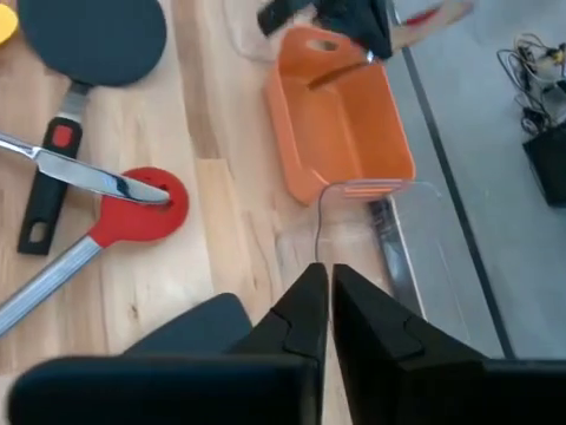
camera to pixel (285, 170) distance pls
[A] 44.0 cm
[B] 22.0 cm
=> A
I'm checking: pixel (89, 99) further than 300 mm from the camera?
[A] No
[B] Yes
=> B
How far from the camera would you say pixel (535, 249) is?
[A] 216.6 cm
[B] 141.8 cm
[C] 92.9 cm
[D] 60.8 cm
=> A
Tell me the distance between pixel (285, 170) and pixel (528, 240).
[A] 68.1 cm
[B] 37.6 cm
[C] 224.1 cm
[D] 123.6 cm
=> C
